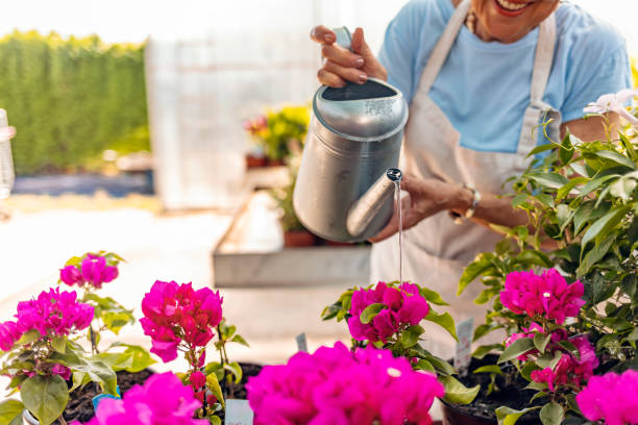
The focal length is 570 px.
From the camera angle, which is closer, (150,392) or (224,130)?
(150,392)

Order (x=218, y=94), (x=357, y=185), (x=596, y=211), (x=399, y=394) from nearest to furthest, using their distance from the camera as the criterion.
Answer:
1. (x=399, y=394)
2. (x=596, y=211)
3. (x=357, y=185)
4. (x=218, y=94)

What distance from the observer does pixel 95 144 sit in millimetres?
10172

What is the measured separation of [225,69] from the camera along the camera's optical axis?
5875 millimetres

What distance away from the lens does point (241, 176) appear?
6.13m

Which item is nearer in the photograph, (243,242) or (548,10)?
(548,10)

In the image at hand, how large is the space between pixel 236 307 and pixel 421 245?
155 centimetres

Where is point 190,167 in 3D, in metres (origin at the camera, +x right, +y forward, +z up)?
(-1.35, 6.03, 0.48)

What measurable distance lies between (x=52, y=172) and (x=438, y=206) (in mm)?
10551

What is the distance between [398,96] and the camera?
2.75ft

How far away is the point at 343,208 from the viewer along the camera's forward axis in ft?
3.12

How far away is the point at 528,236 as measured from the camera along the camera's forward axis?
93cm

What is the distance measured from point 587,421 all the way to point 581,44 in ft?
2.42

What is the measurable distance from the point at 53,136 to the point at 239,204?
7.23 metres

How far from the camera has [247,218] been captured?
4.11m

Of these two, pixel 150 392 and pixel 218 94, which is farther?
pixel 218 94

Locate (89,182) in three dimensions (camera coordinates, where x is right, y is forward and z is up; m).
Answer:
(-3.83, 9.55, 0.50)

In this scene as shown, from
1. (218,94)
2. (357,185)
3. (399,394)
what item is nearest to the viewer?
(399,394)

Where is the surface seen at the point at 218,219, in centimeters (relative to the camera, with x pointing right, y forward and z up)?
(-101, 575, -7)

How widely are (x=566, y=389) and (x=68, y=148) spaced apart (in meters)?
10.6

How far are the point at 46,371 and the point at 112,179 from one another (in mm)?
9650

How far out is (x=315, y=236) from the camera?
9.88 ft

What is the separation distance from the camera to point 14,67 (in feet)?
31.2
